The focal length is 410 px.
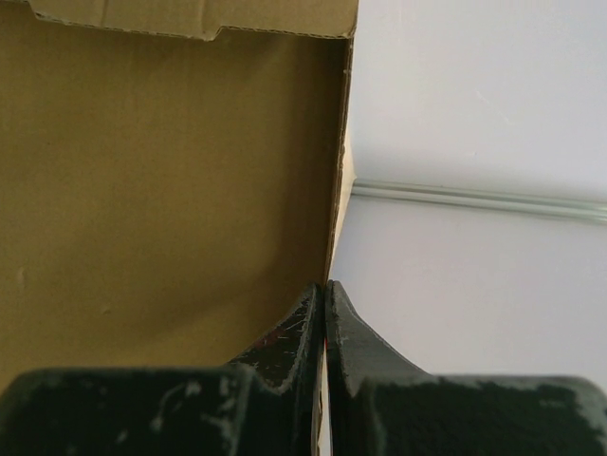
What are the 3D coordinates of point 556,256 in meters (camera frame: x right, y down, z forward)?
(0.437, 0.050, 0.674)

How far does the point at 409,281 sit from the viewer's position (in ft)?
2.343

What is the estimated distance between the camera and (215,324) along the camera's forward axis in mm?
167

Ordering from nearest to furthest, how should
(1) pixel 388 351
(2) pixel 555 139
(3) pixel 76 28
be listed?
(1) pixel 388 351
(3) pixel 76 28
(2) pixel 555 139

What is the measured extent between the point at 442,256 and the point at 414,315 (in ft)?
0.414

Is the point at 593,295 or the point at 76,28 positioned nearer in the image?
the point at 76,28

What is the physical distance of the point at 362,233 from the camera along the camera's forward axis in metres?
0.790

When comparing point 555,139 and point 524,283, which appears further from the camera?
point 524,283

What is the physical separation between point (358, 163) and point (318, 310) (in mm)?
698

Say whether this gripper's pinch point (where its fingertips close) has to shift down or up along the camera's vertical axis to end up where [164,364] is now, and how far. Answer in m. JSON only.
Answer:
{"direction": "down", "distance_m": 0.034}

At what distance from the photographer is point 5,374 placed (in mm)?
168

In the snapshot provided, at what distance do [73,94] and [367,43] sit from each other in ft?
1.635

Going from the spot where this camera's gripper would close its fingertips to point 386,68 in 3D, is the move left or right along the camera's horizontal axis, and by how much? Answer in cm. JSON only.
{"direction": "right", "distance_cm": 11.5}

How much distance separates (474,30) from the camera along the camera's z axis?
0.507 metres

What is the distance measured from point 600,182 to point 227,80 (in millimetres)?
723

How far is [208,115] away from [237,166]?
0.021 metres

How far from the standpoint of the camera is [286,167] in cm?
15.5

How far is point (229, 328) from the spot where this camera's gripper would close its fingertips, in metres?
0.045

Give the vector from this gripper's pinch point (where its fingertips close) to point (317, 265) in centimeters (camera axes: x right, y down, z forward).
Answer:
(-0.2, -0.7, 1.2)

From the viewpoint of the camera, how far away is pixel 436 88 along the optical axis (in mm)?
597

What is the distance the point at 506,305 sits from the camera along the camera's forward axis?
2.137 feet

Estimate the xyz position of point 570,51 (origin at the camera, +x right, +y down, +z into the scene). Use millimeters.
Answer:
(337, -222, 490)

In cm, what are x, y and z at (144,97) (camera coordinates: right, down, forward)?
(-5.7, -4.7, 15.1)

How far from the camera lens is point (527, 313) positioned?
63.7 centimetres

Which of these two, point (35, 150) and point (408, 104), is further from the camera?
point (408, 104)

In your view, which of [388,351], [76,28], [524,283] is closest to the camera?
[388,351]

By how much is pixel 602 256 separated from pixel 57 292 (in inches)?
30.64
